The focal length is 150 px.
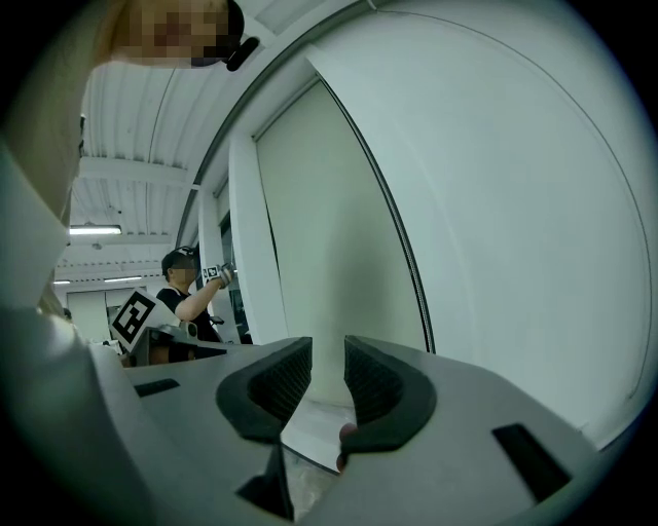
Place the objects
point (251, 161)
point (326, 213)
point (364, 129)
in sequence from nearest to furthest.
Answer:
point (364, 129) < point (326, 213) < point (251, 161)

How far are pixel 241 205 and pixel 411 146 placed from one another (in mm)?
954

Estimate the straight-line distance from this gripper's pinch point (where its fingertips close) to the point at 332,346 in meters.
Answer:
0.746

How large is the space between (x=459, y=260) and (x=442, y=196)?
15.3 centimetres

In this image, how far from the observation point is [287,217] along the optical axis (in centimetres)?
91.7

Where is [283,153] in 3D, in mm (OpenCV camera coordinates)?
(-298, -760, 942)

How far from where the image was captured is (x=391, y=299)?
0.593 meters

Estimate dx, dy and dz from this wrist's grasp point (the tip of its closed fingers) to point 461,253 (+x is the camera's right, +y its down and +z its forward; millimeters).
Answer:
(310, -73, 180)

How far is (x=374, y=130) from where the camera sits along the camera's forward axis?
0.383m

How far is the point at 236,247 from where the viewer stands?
0.845 metres

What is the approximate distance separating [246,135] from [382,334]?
5.857 feet

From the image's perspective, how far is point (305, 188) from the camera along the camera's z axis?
2.727 feet

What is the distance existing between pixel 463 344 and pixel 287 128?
58.17 inches

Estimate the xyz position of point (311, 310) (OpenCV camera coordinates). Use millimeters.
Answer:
(-81, 263, 823)

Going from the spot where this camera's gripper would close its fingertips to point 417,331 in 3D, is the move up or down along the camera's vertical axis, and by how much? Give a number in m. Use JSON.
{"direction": "down", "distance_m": 0.218}

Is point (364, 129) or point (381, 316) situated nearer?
point (364, 129)

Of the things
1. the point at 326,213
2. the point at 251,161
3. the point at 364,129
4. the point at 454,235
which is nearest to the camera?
the point at 454,235

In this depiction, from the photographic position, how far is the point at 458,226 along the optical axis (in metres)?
0.287

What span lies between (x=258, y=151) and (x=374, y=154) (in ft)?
3.974

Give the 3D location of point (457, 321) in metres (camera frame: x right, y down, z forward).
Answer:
(0.305, 0.137, 0.288)

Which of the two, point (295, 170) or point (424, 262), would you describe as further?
point (295, 170)

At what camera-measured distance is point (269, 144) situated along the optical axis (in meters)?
1.033

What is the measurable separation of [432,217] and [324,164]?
65.6 cm

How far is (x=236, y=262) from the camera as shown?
848mm

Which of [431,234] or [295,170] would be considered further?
[295,170]

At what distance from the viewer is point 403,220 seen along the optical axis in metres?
0.362

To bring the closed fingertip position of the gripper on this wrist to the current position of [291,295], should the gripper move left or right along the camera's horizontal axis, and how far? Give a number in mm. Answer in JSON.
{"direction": "left", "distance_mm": 199}
